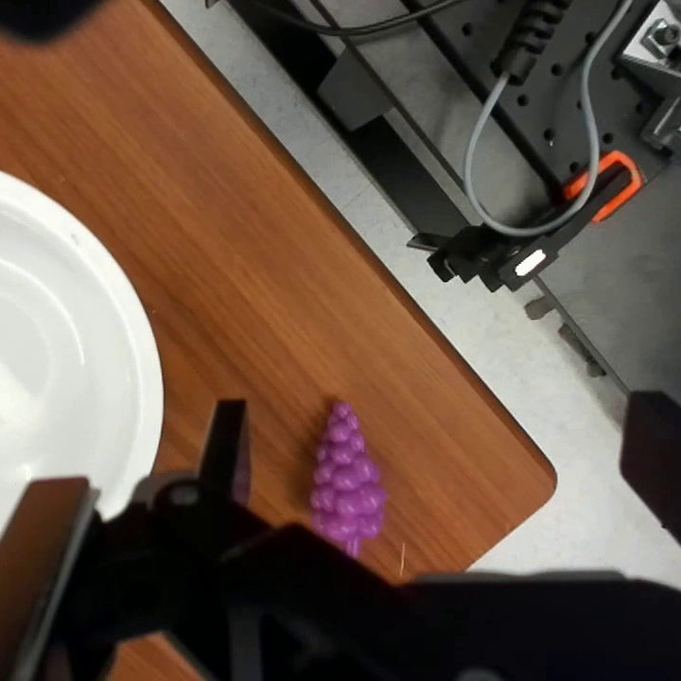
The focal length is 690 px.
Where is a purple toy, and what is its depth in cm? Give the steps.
Pixel: (350, 495)
Edges: (314, 475), (379, 483)
Apparent size = √((379 - 314)² + (483 - 475)²) = 65 px
Actual size ≈ 3.6 cm
Distance from the camera = focal length · actual size / apparent size = 690 · 3.6 / 65 = 38.2 cm
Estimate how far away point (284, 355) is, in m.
0.383
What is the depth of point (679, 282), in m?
0.443
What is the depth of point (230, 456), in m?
0.127
